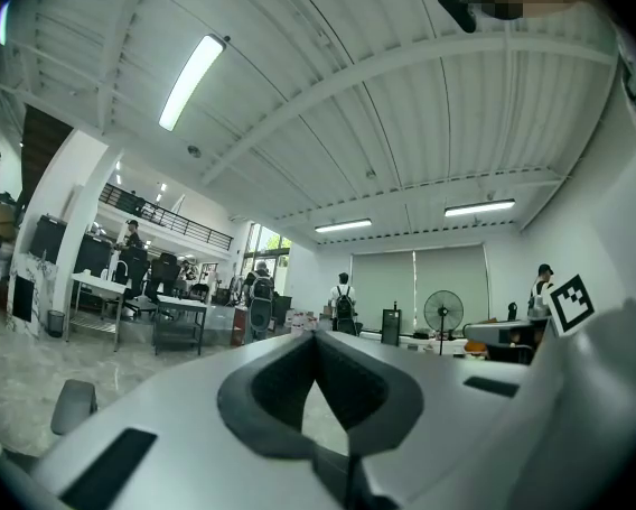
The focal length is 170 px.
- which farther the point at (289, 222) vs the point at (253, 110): The point at (289, 222)
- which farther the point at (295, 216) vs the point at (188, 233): The point at (188, 233)
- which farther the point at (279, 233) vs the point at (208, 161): The point at (279, 233)
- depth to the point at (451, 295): 2.70 metres
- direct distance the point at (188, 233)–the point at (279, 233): 3.45 metres
